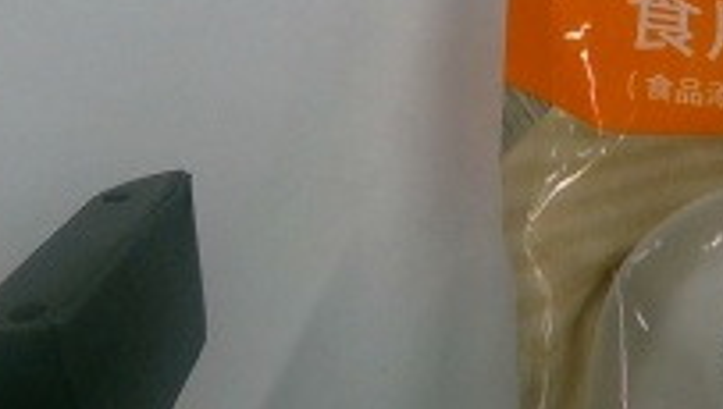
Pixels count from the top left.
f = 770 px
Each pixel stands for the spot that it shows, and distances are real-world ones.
Please give distance of point <44, 279> from point <689, 151>. Round it. Don't use digits.
Four inches
Please give distance of point <593, 172> from point <190, 37>. Round it. Don't use digits.
Three inches
Depth reading at point <44, 279>? Round it. Don't use digits.
Three inches
Depth to point <696, 183>, please. Round it. Don't use digits.
Five inches
Given point <190, 37> and point <625, 261>, return the one farther from the camera.
Point <190, 37>
